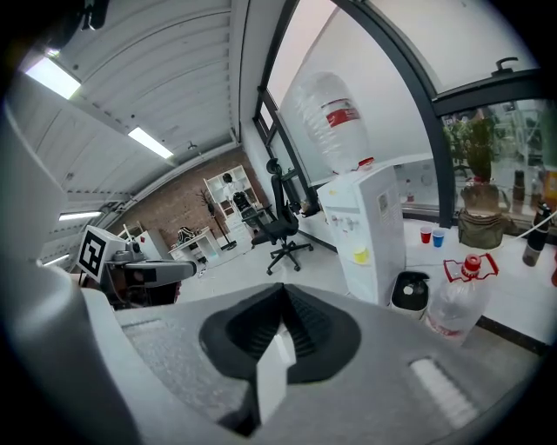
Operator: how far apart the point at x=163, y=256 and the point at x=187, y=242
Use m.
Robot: approximately 0.92 m
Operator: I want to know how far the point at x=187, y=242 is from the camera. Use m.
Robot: approximately 3.03 m
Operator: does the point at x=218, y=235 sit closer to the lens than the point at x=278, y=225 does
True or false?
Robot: false
